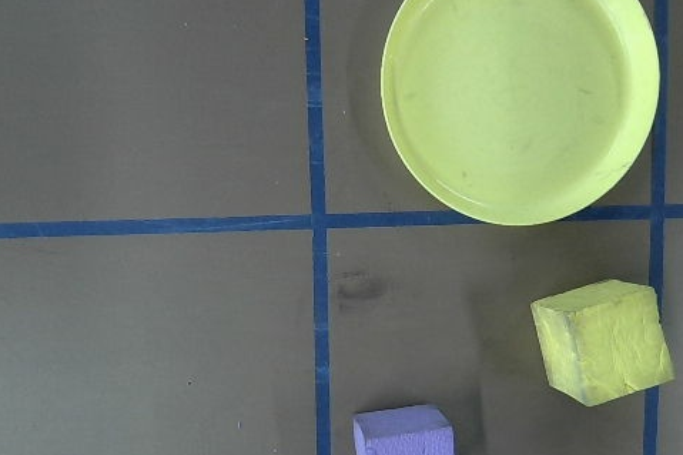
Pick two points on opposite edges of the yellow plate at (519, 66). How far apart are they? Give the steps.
Actual size ≈ 18.2 cm
Edges: (382, 94), (656, 94)
Size in the image = 656 - 382 = 274 px
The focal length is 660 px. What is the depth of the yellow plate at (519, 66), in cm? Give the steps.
Depth = focal length × actual size / size in the image = 660 × 18.2 / 274 = 43.8 cm
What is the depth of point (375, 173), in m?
0.448
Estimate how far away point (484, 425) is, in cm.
47.1
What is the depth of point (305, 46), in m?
0.436
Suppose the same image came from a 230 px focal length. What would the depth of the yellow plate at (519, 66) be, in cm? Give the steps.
Depth = focal length × actual size / size in the image = 230 × 18.2 / 274 = 15.3 cm
